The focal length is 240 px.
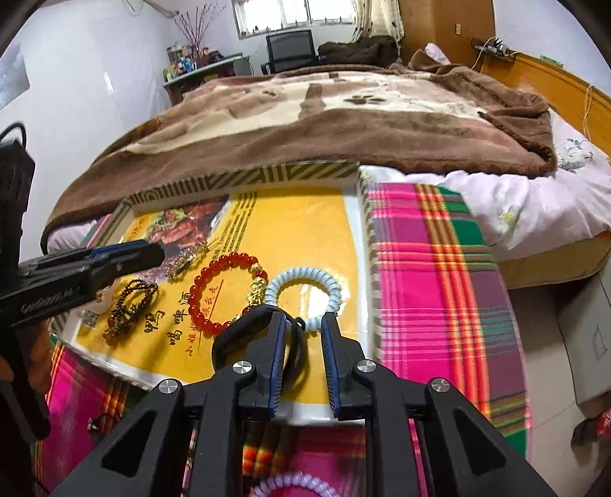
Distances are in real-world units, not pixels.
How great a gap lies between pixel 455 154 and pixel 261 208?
41.7cm

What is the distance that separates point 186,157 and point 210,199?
32.5 centimetres

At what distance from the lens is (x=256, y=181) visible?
0.872 ft

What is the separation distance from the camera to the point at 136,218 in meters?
0.299

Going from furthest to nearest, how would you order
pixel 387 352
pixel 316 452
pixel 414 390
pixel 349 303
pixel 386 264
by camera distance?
pixel 386 264 > pixel 349 303 > pixel 387 352 > pixel 316 452 > pixel 414 390

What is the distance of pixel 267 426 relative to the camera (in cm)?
11.9

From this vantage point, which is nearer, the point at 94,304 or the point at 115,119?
the point at 94,304

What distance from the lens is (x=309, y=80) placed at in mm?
1084

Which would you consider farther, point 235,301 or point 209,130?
point 209,130

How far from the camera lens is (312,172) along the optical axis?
0.251 meters

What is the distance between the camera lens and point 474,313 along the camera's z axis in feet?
0.484

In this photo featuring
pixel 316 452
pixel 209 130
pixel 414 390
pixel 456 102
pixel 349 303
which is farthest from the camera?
pixel 456 102

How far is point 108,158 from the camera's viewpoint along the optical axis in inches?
19.85

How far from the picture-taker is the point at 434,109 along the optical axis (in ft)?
1.994

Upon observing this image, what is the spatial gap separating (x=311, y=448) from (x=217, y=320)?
0.114 m

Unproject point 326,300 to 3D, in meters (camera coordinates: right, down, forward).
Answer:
(0.015, 0.037, 0.171)

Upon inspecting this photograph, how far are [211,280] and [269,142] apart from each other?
0.381m

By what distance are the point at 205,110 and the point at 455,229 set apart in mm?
914

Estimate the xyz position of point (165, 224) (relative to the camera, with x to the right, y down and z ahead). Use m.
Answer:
(-0.175, -0.031, 0.268)

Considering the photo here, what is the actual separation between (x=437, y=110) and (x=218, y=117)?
2.265ft

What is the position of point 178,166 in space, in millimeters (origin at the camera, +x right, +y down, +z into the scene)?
(-288, -190, 479)

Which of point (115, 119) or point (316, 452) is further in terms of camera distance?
point (115, 119)

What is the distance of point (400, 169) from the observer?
1.251 ft
